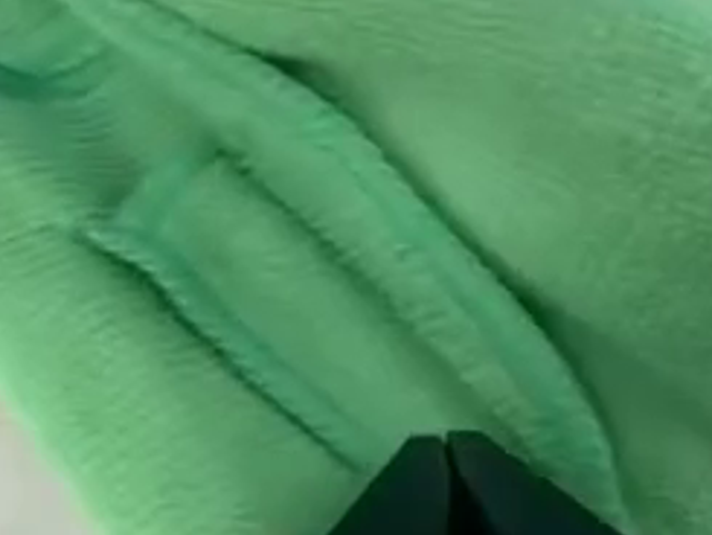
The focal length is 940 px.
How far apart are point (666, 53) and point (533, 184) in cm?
2.1

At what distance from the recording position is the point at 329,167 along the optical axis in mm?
126

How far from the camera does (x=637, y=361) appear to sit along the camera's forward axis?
0.117m

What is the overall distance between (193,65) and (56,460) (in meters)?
0.057

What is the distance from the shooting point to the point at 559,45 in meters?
0.110

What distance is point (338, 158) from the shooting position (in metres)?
0.125

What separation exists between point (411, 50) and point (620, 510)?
6.2 centimetres

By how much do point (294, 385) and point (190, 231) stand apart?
0.026 meters

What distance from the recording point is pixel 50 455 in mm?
126

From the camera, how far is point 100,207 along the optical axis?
0.132m

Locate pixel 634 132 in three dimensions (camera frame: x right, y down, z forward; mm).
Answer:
(32, -16, 110)

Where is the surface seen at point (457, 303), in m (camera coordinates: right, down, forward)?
(0.013, 0.005, 0.121)

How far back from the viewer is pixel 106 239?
0.427 ft

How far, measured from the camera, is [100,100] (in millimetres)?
137

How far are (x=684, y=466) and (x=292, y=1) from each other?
7.6 cm

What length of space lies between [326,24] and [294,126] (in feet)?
0.048

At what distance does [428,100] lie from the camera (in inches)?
4.69

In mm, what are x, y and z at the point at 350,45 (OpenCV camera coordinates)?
(-1, -28, 118)
